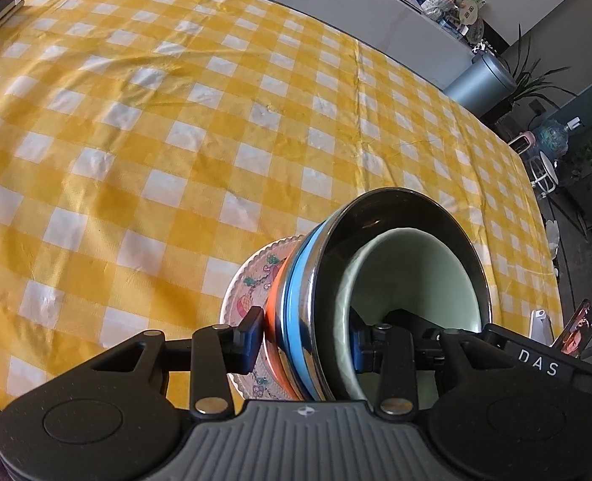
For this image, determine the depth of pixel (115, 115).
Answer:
about 225 mm
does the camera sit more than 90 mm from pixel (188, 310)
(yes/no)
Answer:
yes
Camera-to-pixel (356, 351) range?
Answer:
about 106 mm
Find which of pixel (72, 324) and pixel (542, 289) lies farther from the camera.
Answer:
pixel (542, 289)
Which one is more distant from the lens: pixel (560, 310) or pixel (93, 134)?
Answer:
pixel (560, 310)
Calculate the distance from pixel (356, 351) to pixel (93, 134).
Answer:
about 250 mm
